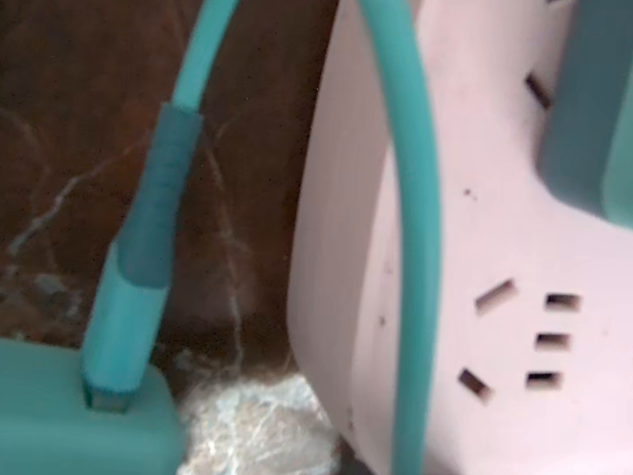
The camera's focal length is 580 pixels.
How far is pixel (588, 260) from where the picture was taken? ~9.4 cm
Please report the distance between the lens and pixel (193, 55). ~8.6 cm
Pixel (90, 417) is how far from pixel (193, 55)? ~4.8 cm
Estimate the camera's range to pixel (168, 447). ~7.9 cm
What's the straight distance from pixel (168, 447) over to pixel (326, 148)? ~4.5 cm
depth from camera for pixel (90, 180) ~9.0 cm
Estimate the true distance between pixel (81, 455) and pixel (588, 260). ~7.8 cm
